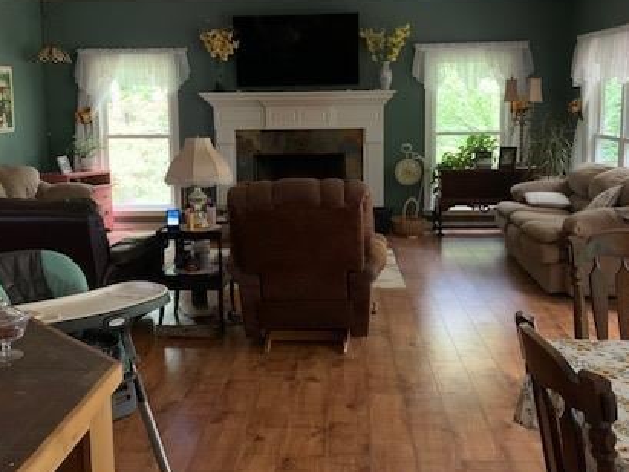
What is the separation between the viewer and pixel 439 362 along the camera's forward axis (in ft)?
13.5

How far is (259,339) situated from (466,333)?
127 cm

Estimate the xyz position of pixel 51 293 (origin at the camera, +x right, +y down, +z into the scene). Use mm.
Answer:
(-983, 213, 2788)

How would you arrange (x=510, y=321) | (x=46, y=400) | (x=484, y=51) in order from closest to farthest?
(x=46, y=400)
(x=510, y=321)
(x=484, y=51)

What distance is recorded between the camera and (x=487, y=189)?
25.0 feet

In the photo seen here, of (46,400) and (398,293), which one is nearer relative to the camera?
(46,400)

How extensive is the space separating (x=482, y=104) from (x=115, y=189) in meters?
4.39

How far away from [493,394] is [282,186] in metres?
1.50

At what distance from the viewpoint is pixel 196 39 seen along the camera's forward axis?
8.29m

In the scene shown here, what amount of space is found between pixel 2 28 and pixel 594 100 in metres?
6.05

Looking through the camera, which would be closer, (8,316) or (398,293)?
(8,316)

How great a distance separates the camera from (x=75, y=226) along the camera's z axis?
4.15m

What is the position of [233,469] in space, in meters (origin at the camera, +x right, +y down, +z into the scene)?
(-0.32, 0.92, 2.98)

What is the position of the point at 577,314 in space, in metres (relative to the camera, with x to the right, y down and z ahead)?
(0.90, 0.27, 2.57)

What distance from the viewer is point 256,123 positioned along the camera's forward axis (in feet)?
27.0

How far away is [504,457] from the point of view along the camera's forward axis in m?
3.05

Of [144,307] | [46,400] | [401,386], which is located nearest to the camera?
[46,400]

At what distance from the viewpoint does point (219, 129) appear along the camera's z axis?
8.27 m

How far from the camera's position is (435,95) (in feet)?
27.2

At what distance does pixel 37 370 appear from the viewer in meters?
1.62

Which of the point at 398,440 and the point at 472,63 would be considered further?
the point at 472,63

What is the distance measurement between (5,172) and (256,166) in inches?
108

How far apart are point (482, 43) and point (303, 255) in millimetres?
5024
